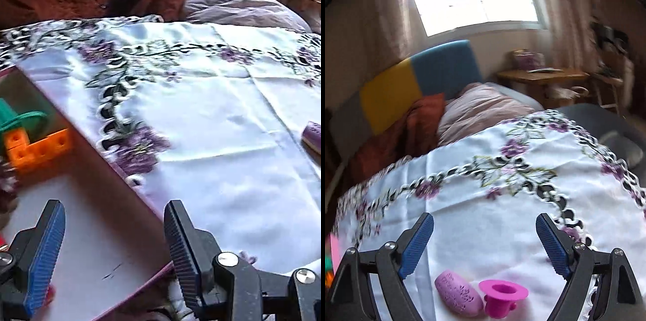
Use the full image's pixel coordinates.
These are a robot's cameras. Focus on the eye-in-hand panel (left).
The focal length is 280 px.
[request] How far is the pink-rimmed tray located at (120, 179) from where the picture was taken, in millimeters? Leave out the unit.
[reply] 210
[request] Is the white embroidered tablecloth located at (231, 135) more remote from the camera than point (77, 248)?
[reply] Yes.
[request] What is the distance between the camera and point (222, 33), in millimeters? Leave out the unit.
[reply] 486
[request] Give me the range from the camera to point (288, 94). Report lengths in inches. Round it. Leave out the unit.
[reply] 15
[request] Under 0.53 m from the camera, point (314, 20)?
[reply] No.
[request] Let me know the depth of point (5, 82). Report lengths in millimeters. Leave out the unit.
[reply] 297
